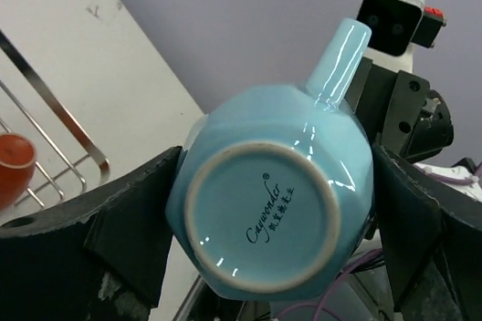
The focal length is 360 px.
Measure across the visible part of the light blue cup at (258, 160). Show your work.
Actual size: about 6.5 cm
Edge pixels: (182, 162), (371, 158)
Size in the image = sqrt((371 - 182)^2 + (162 - 158)^2) = 189 px
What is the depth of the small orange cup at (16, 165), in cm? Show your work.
Actual size: about 6.0 cm
Edge pixels: (16, 134), (16, 199)
Size in the image = 199 - 134 = 65 px
Distance from the camera = focal length * actual size / size in the image = 360 * 6.0 / 65 = 33.2 cm
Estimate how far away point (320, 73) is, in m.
0.139
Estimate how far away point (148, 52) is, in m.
0.706
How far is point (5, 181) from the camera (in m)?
0.305
